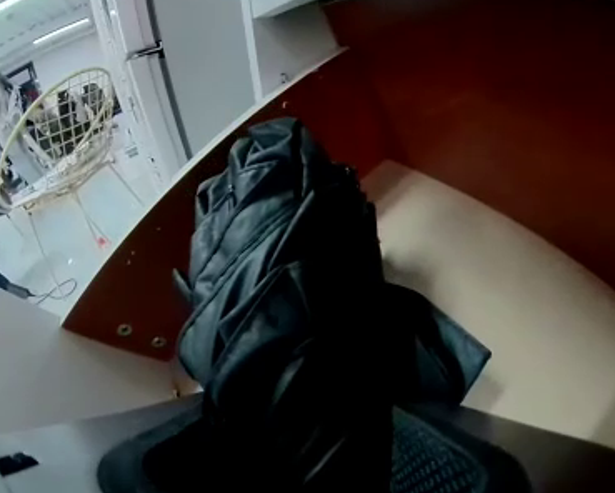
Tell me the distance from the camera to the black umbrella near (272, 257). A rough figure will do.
~0.08 m

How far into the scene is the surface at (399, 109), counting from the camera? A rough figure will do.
~0.16 m

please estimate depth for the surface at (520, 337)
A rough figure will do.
~0.11 m

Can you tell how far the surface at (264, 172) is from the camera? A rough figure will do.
~0.09 m

